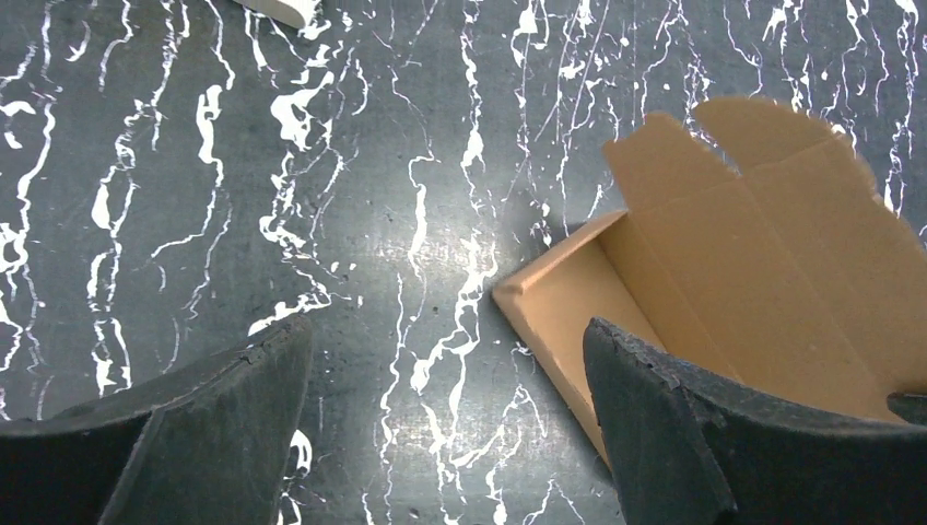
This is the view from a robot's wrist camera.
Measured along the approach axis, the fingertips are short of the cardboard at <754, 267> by 0.07 m.
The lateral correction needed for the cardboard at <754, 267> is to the right.
